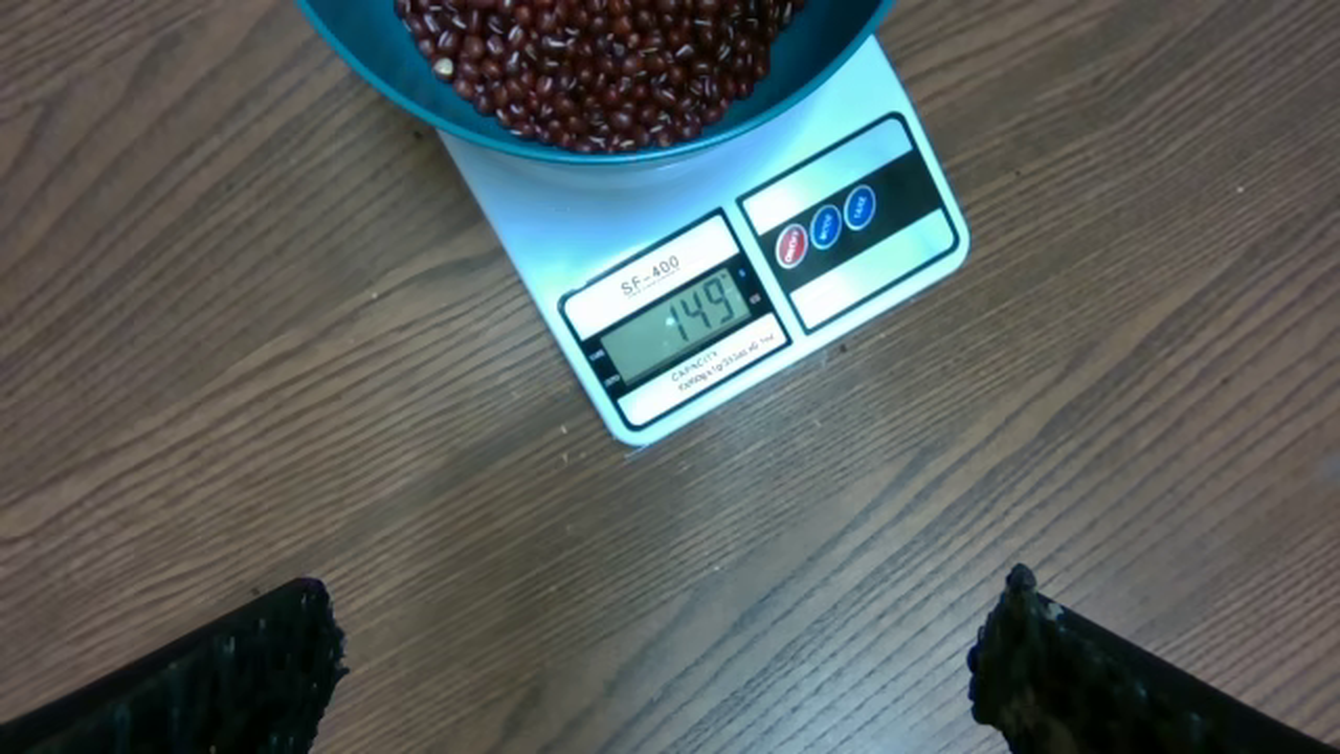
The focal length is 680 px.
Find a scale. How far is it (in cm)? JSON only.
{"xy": [708, 260], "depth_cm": 24.2}
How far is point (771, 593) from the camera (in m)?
0.27
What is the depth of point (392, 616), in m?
0.26
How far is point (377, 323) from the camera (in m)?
0.26
